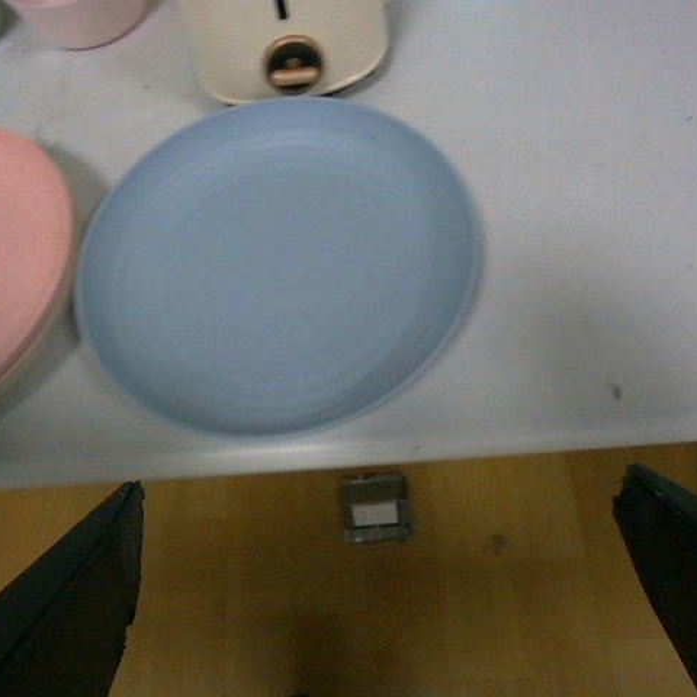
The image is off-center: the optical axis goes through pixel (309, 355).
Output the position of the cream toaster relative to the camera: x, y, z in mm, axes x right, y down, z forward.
(-31, -186, 349)

